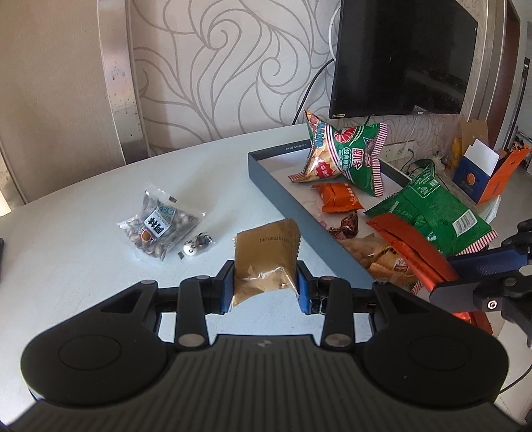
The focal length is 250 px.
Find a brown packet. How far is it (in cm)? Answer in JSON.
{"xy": [266, 251], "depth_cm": 13.9}
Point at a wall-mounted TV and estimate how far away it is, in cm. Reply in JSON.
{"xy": [405, 56], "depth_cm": 55.8}
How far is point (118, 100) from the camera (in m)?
0.366
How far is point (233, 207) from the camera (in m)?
0.310
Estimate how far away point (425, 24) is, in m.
0.500
